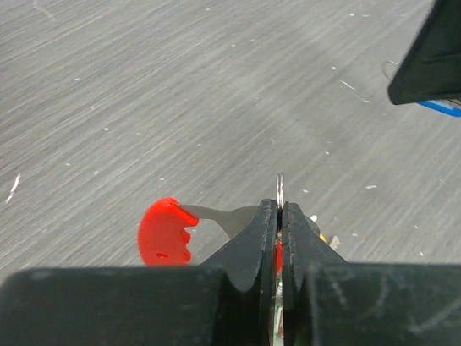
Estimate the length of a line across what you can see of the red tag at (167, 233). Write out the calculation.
Actual size ≈ 2.4 cm
Edge pixels: (140, 227), (189, 238)
Size in the image = √((189 − 140)² + (238 − 227)²) = 50 px
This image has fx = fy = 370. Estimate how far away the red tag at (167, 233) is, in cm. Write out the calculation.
Distance from the camera = focal length × actual size ÷ size in the image = 370 × 2.4 ÷ 50 = 17.8 cm
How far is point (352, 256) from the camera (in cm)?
29.9
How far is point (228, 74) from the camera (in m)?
0.364
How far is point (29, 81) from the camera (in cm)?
33.0
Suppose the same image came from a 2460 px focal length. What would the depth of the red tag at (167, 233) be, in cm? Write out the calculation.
Distance from the camera = focal length × actual size ÷ size in the image = 2460 × 2.4 ÷ 50 = 118.1 cm
